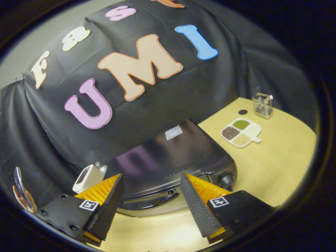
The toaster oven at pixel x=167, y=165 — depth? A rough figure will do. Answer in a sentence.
The distance from the camera to the toaster oven at pixel x=167, y=165 is 0.22 metres.

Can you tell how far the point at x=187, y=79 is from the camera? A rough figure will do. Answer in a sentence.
Measured from the camera, the point at x=187, y=79 is 0.55 metres away.

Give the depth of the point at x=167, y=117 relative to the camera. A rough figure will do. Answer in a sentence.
The point at x=167, y=117 is at a depth of 0.63 metres.

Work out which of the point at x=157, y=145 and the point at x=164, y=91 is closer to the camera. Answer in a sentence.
Between the point at x=157, y=145 and the point at x=164, y=91, the one closer to the camera is the point at x=157, y=145.

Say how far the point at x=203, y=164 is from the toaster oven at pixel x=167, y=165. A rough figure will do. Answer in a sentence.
Going straight from the point at x=203, y=164 to the toaster oven at pixel x=167, y=165 covers 0.08 metres.

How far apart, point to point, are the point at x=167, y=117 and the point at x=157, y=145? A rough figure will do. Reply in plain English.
Straight-line distance, the point at x=167, y=117 to the point at x=157, y=145: 0.34 metres.

